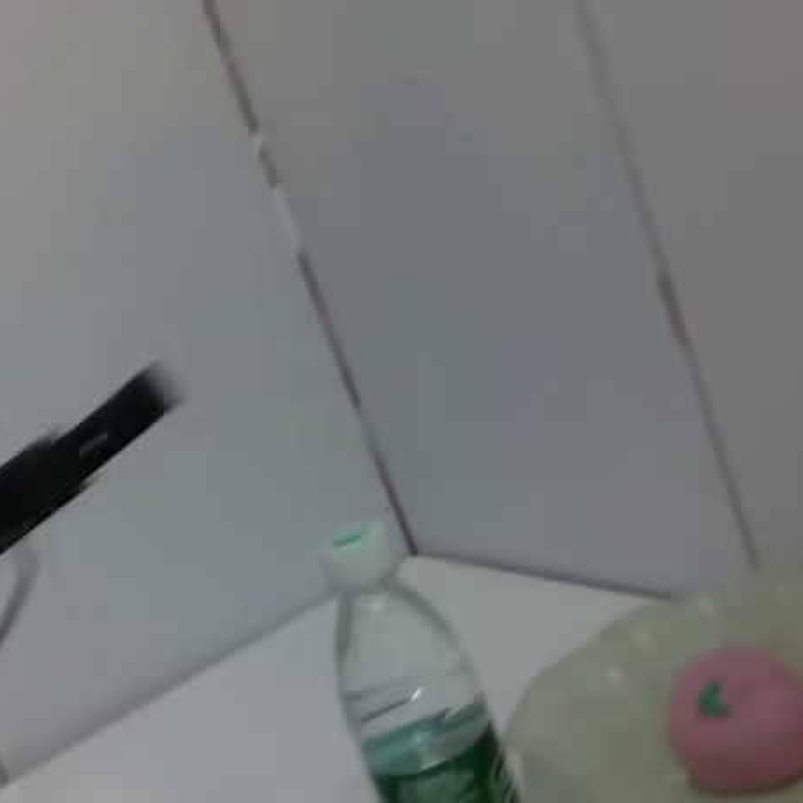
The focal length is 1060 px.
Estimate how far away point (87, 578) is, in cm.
88.5
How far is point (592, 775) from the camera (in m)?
0.509
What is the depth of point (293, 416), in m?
0.952
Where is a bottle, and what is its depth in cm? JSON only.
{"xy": [411, 696], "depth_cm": 45.9}
